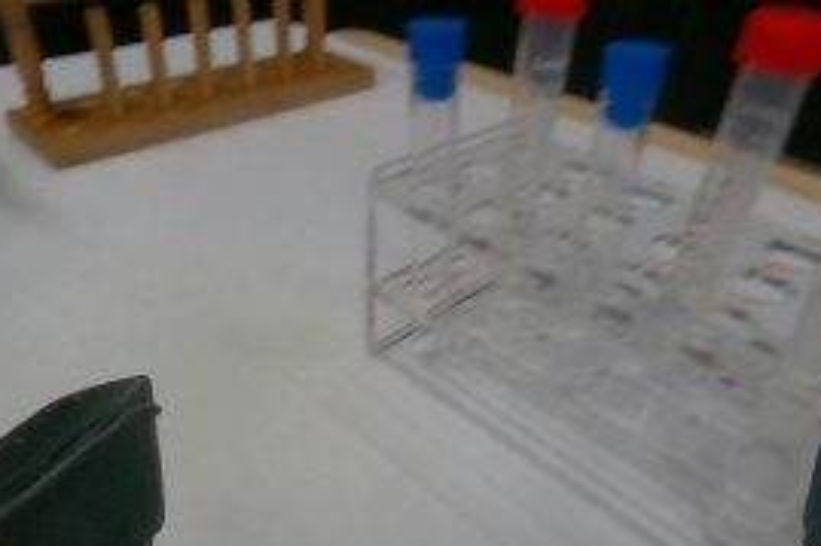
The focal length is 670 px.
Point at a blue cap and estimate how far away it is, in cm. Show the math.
Pixel: (636, 59)
Endpoints: (636, 41), (636, 126)
Span in the image = 126 − 41 = 85 px
Real span ≈ 2.1 cm
Distance = focal length × real span ÷ span in the image = 670 × 2.1 ÷ 85 = 16.6 cm
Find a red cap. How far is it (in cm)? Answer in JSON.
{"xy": [788, 38], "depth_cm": 15.9}
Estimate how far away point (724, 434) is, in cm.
17.3
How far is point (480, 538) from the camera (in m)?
0.192
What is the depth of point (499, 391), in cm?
23.8
